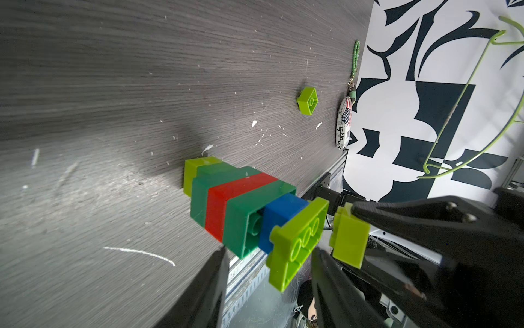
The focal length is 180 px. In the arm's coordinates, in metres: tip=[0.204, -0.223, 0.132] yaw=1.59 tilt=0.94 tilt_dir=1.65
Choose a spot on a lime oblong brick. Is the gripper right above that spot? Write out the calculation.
Lime oblong brick: at (297, 241)
Spot straight below the gripper: (157, 185)
Offset right in the picture ≈ 0.014 m
Offset up in the picture ≈ 0.007 m, after correcting for the viewing angle (in raw pixels, the point is below the landing spot)
Picture right, in the arm's axes = (cos(yaw), sin(yaw)) = (cos(1.59), sin(1.59)) = (-0.019, 1.000)
Picture up, in the arm's axes = (-sin(yaw), cos(yaw)) = (-1.000, -0.019)
Move = offset right * picture right + offset up * picture up = 0.014 * (-0.019, 1.000) + 0.007 * (-1.000, -0.019) = (-0.007, 0.014) m
Goal = tip + move = (0.204, -0.223) + (-0.007, 0.014) = (0.197, -0.209) m
Distance to move = sqrt((-0.007)^2 + 0.014^2) = 0.016 m
Lined up (within 0.02 m)? 0.016 < 0.02, so yes
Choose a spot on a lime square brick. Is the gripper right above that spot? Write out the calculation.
Lime square brick: at (350, 241)
Spot straight below the gripper: (157, 185)
Offset right in the picture ≈ 0.058 m
Offset up in the picture ≈ -0.018 m
Picture right, in the arm's axes = (cos(yaw), sin(yaw)) = (cos(1.59), sin(1.59)) = (-0.019, 1.000)
Picture up, in the arm's axes = (-sin(yaw), cos(yaw)) = (-1.000, -0.019)
Move = offset right * picture right + offset up * picture up = 0.058 * (-0.019, 1.000) + (-0.018) * (-1.000, -0.019) = (0.017, 0.058) m
Goal = tip + move = (0.204, -0.223) + (0.017, 0.058) = (0.221, -0.165) m
Distance to move = sqrt(0.017^2 + 0.058^2) = 0.060 m
Lined up (within 0.02 m)? 0.060 >= 0.02, so no
